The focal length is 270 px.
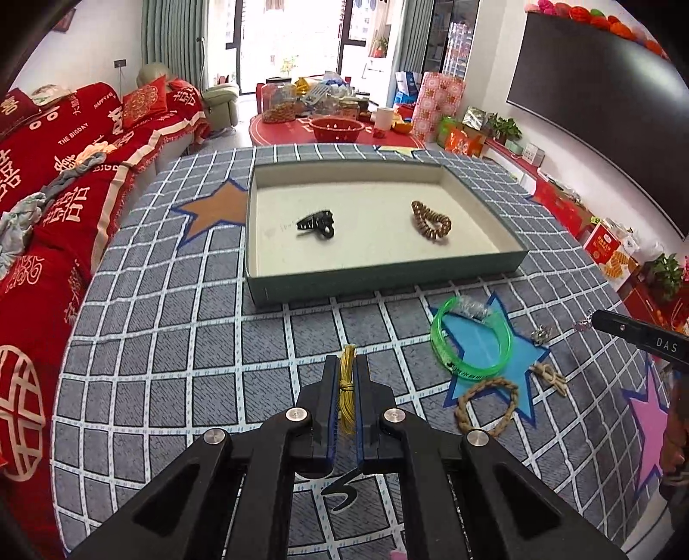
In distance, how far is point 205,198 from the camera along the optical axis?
31.0cm

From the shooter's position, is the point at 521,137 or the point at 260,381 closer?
the point at 260,381

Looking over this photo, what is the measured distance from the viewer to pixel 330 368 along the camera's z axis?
10.8 centimetres

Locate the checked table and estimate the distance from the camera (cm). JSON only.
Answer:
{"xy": [172, 353], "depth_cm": 17.2}

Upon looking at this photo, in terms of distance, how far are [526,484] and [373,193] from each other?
1.146ft

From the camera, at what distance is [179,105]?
128.4 centimetres

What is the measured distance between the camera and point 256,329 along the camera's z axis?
7.68 inches

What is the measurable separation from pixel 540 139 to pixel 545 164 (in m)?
0.228

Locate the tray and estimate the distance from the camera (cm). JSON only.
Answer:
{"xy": [388, 282], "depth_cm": 22.6}

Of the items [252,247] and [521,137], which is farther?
[521,137]

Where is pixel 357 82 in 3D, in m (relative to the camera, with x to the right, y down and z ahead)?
(0.175, -3.706, 3.553)

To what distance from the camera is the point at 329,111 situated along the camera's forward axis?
100.9 cm

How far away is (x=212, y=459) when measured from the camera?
0.056 meters

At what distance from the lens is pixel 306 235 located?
267 millimetres

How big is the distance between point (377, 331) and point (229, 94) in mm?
2548

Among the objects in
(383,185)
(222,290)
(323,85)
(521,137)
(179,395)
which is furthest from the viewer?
(521,137)

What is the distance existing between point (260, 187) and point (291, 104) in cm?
92.3

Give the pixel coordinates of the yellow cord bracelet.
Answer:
(347,388)

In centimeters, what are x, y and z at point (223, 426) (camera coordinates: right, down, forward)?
(-8.1, 8.6, 14.6)

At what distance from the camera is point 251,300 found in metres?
0.213
